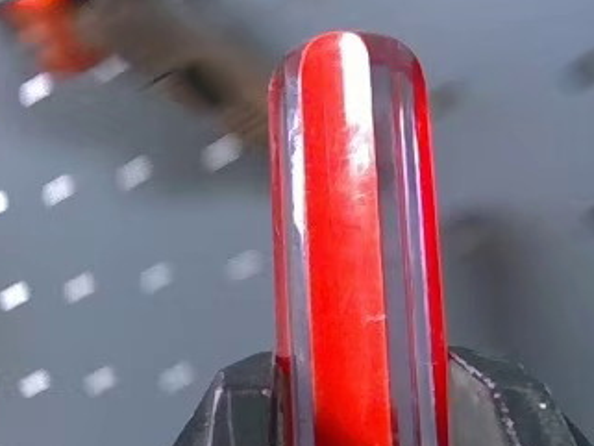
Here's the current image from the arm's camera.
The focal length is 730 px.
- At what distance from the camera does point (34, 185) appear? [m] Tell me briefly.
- From where the picture was taken, point (34, 185) is about 0.184 m away.
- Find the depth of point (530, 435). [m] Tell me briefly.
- In camera coordinates, point (530, 435) has a depth of 0.072 m.
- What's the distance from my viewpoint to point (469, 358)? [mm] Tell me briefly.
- The z-distance from the camera to point (469, 358) is 94 mm.
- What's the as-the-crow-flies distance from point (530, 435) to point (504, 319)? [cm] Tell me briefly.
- distance from point (530, 435) to point (504, 319) is roughly 7.6 cm
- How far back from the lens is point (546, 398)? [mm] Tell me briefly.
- Point (546, 398) is at a depth of 80 mm.
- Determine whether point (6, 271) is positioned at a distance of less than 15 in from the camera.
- yes
